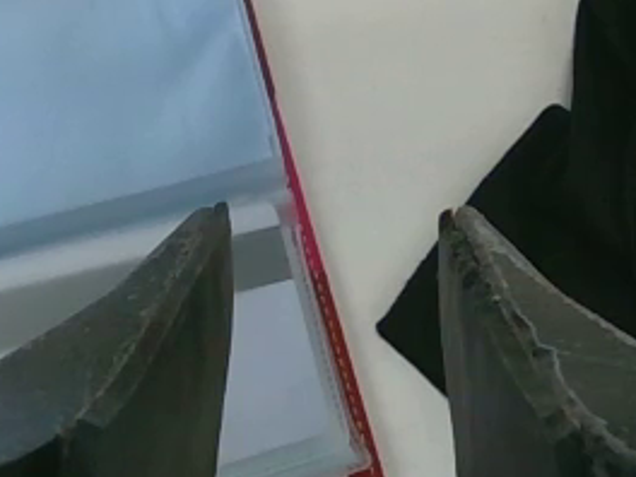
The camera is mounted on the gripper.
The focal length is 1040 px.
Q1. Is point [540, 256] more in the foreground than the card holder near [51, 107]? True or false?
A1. false

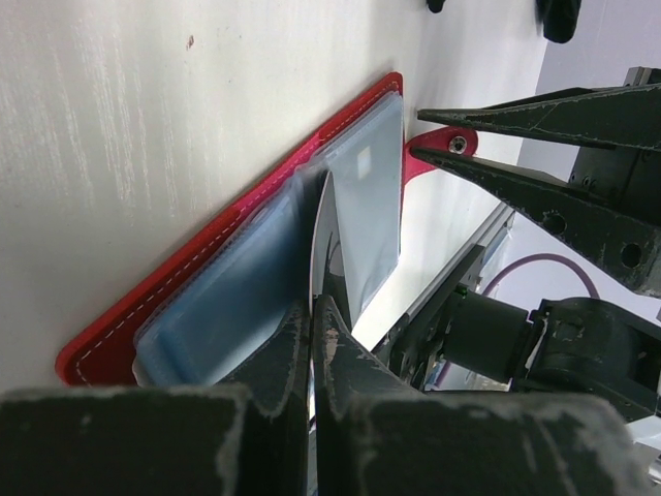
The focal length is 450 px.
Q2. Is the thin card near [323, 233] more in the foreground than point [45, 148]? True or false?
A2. false

